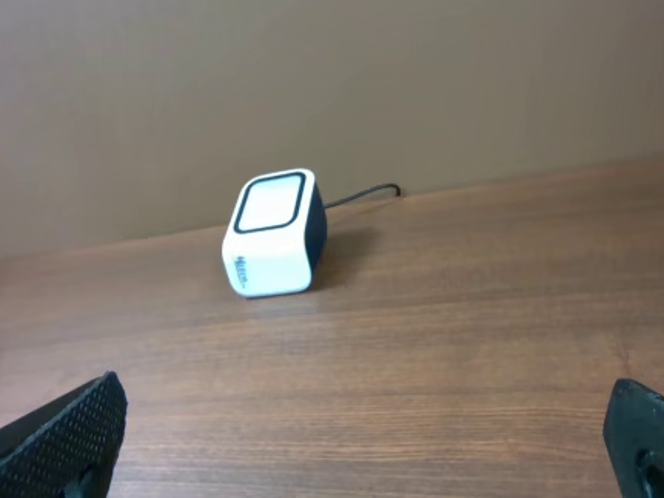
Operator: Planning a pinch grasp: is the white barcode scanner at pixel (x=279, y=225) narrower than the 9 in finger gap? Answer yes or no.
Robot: Yes
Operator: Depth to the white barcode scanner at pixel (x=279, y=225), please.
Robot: Somewhere near 19.4 in.
